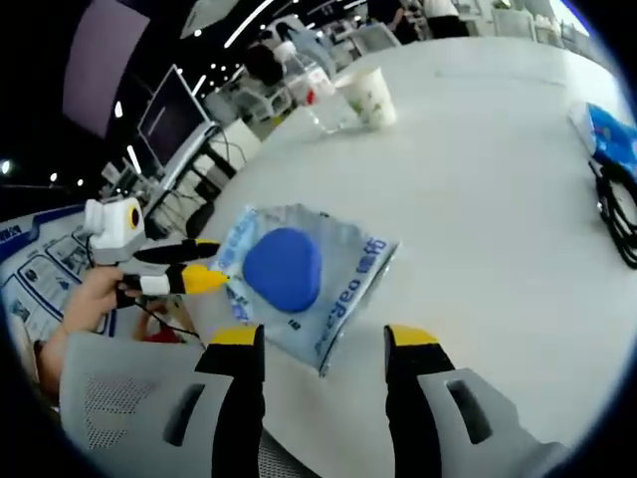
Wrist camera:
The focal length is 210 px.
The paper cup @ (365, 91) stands 0.078 m high.
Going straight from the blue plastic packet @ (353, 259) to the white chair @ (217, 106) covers 5.365 m.
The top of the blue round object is 0.016 m above the tabletop.
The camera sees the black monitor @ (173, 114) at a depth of 0.432 m.
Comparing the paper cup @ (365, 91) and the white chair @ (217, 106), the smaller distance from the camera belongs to the paper cup.
